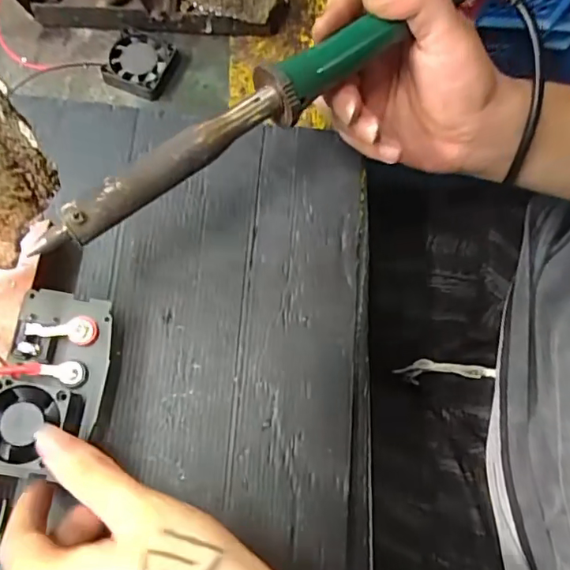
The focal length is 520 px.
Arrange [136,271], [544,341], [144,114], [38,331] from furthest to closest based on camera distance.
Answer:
1. [544,341]
2. [144,114]
3. [136,271]
4. [38,331]

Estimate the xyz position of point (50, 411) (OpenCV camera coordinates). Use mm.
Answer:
(-116, 63, 249)

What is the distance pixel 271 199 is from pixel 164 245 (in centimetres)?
7.3

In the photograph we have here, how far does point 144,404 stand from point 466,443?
240 mm

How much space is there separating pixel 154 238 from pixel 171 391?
9.4 centimetres

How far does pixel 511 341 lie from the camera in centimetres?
39.5

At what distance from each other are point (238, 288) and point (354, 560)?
16.4 centimetres

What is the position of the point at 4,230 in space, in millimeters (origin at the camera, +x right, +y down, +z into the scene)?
(-147, -28, 266)

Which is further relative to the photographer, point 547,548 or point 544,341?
point 544,341

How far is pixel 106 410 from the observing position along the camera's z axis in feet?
0.94

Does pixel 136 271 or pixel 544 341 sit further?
pixel 544 341

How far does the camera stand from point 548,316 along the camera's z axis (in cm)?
40.6

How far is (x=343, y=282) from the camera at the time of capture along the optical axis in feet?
1.04

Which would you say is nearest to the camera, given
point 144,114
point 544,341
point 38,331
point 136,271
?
point 38,331

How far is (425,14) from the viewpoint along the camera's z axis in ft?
0.88

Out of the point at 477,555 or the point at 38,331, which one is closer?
the point at 38,331

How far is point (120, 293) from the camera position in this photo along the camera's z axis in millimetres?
307

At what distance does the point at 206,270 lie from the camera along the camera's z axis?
0.31 meters

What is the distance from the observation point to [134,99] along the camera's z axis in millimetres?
349

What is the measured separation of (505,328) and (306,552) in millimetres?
231

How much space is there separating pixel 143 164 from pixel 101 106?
0.13 meters

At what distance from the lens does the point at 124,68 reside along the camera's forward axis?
34.6 cm

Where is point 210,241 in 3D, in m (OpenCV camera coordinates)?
(-0.046, -0.026, 0.317)
